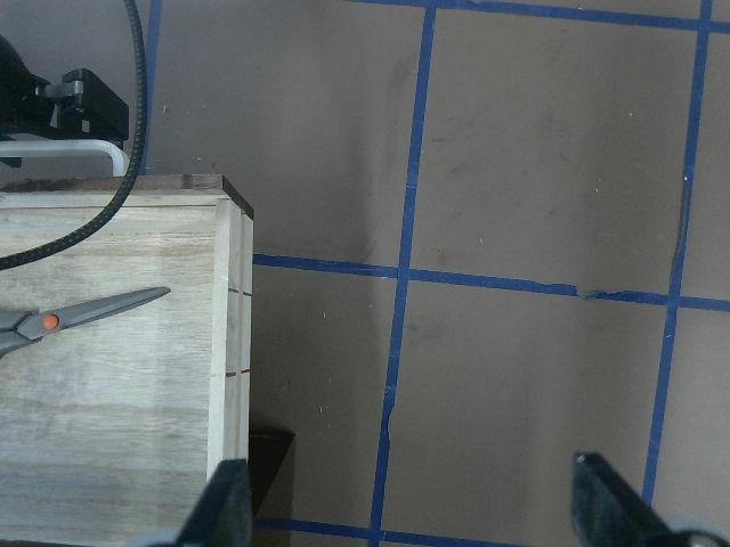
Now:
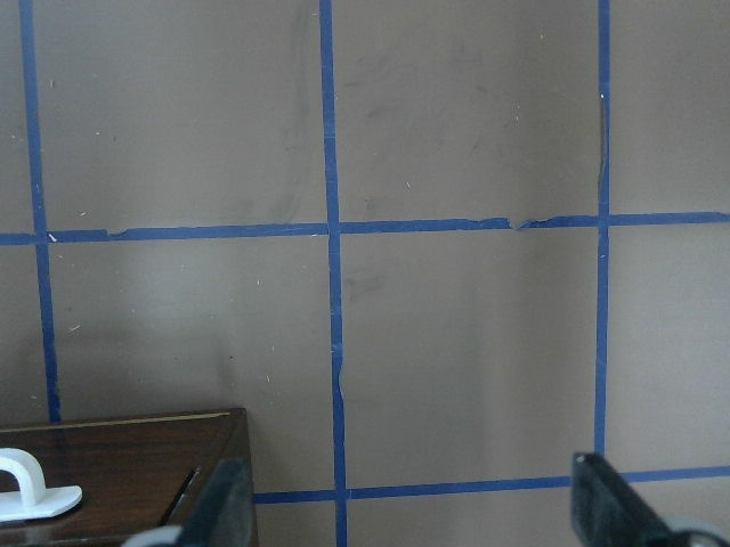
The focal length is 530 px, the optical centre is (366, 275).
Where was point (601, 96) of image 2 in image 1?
[685, 178]
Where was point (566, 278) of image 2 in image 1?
[628, 353]
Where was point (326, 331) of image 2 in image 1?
[383, 371]
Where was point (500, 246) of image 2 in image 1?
[564, 312]
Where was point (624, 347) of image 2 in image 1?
[681, 430]
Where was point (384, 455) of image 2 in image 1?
[423, 502]
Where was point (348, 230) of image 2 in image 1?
[417, 277]
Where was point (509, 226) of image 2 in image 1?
[576, 293]
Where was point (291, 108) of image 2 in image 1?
[379, 156]
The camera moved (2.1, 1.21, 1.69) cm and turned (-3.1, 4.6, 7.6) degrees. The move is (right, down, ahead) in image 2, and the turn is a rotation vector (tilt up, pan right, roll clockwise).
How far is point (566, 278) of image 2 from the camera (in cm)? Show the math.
Match in image 1: (628, 353)
Lens distortion: small
Corrected for the turn = (628, 353) rotated by (3.1, -4.6, -7.6) degrees = (582, 291)
Disparity in x = 582 − 566 = 16 px
Pixels from centre = 582 − 366 = 216 px
Depth = (focal length × move right − pixels from centre × move ahead) / disparity = (530 × 2.1 − 216 × 1.69) / 16 = (1113 − 365.04) / 16 = 747.96 / 16 = 46.7 cm
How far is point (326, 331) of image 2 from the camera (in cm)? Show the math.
Match in image 1: (383, 371)
Lens distortion: small
Corrected for the turn = (383, 371) rotated by (3.1, -4.6, -7.6) degrees = (351, 341)
Disparity in x = 351 − 326 = 25 px
Pixels from centre = 351 − 366 = -15 px
Depth = (focal length × move right − pixels from centre × move ahead) / disparity = (530 × 2.1 − (-15) × 1.69) / 25 = (1113 − (-25.35)) / 25 = 1138.35 / 25 = 45.5 cm
